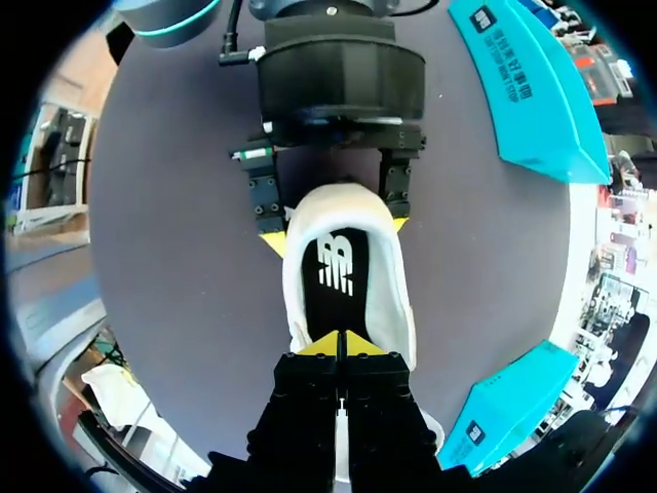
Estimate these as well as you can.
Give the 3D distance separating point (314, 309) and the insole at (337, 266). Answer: Approx. 45 mm.
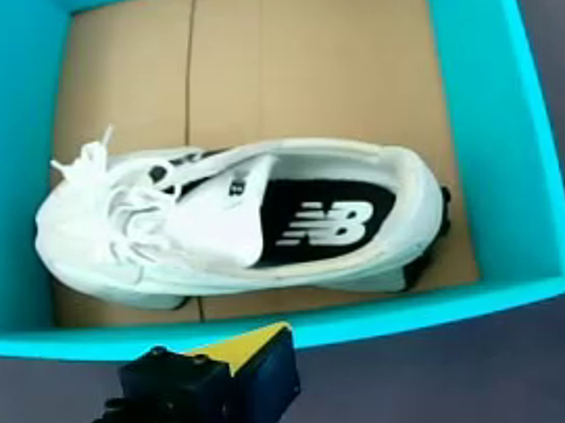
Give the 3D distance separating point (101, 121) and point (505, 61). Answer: Approx. 325 mm.
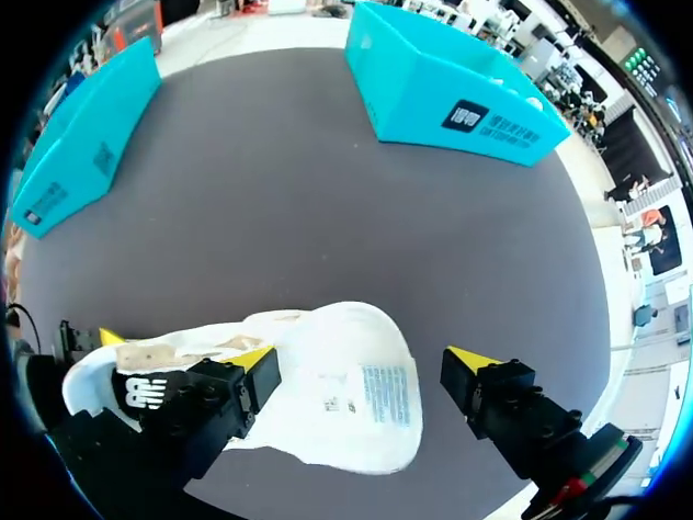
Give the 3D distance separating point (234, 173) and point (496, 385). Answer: Approx. 286 mm.
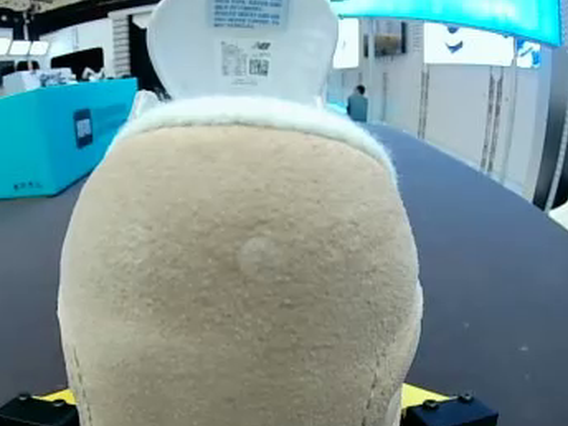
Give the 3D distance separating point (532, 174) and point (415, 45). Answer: Approx. 3778 mm.
